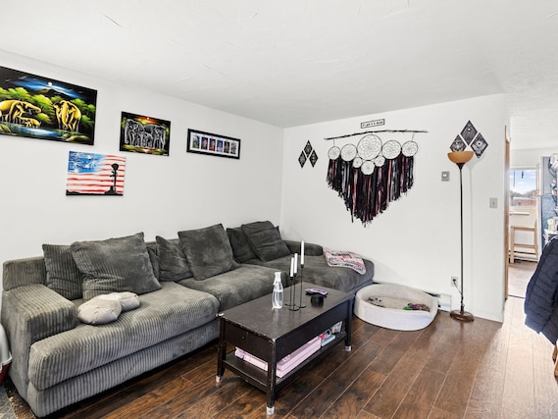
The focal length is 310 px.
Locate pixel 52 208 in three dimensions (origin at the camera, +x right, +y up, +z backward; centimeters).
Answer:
(-194, 1, -256)

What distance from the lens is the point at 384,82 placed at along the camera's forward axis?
288cm

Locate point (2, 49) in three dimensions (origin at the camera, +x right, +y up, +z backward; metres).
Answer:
(-2.10, 1.21, -2.26)

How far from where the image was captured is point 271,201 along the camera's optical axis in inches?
188

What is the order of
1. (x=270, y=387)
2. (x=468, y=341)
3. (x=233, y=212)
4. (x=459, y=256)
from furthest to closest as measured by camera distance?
(x=233, y=212) > (x=459, y=256) > (x=468, y=341) > (x=270, y=387)

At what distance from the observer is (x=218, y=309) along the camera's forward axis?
8.21 ft

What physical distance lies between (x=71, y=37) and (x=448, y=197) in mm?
3809

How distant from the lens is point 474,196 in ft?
11.1

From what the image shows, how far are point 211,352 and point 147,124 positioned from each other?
2325mm

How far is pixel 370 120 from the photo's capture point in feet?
13.3

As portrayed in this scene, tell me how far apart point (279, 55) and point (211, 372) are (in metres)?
2.39

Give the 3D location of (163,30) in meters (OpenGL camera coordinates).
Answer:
(-0.76, 1.17, -1.99)

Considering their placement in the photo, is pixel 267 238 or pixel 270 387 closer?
pixel 270 387

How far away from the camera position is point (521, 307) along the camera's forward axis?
146 inches

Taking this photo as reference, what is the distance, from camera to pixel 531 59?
2348 mm

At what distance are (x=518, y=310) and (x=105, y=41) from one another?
487cm

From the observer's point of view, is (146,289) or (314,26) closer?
(314,26)

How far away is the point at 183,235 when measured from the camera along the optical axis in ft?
10.3

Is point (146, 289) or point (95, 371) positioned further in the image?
point (146, 289)

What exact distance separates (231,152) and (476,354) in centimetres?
335

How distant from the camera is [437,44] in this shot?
7.01 feet

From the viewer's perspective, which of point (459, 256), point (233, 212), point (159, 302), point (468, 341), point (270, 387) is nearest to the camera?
point (270, 387)

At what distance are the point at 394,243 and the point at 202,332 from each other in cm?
260
